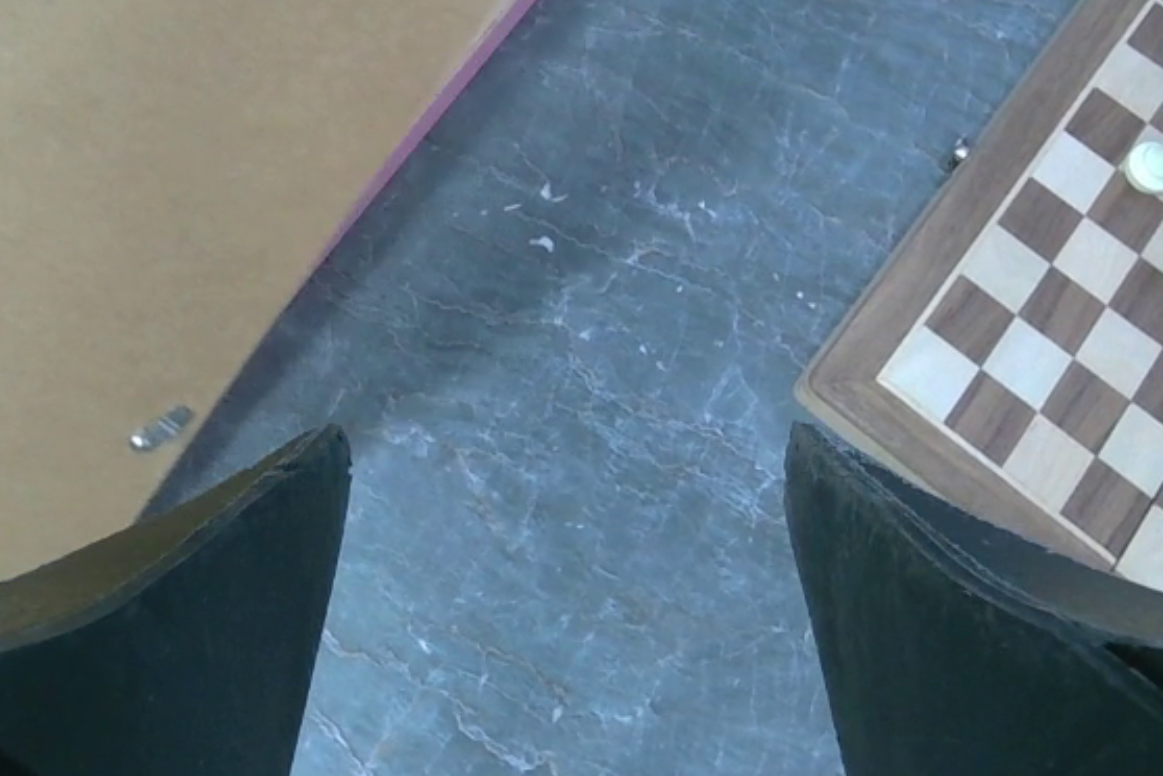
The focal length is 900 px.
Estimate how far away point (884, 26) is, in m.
0.449
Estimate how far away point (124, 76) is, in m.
0.227
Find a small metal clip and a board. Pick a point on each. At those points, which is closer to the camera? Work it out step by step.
Small metal clip: pixel (155, 434), depth ≈ 29.2 cm
Board: pixel (1124, 393), depth ≈ 38.1 cm
Depths: 29.2 < 38.1
Closer to the camera: small metal clip
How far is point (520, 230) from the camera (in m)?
0.408
